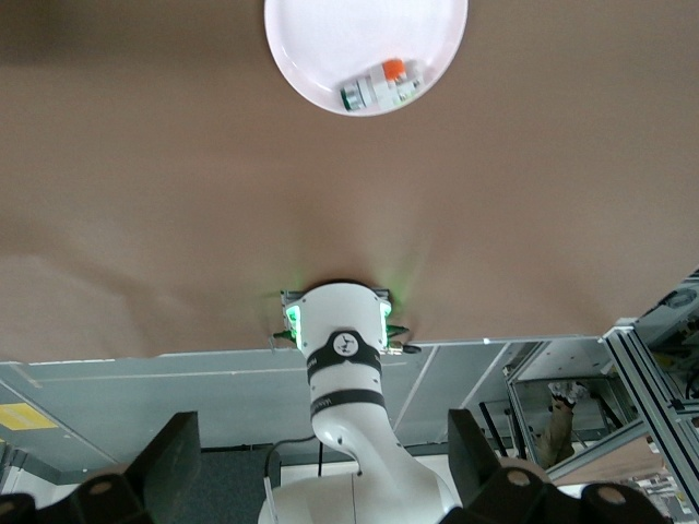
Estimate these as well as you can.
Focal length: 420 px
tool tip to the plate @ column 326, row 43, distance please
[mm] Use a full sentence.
The straight-line distance between the gripper tips and the plate @ column 326, row 43 is 368 mm.
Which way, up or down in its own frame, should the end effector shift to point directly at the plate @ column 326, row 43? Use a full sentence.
For pointing at the plate @ column 326, row 43, the required vertical shift in the end effector's frame is up.
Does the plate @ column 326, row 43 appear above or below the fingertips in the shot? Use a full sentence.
The plate @ column 326, row 43 appears above the fingertips in the shot.
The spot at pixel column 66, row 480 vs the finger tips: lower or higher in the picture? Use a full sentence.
The spot at pixel column 66, row 480 is lower in the picture.
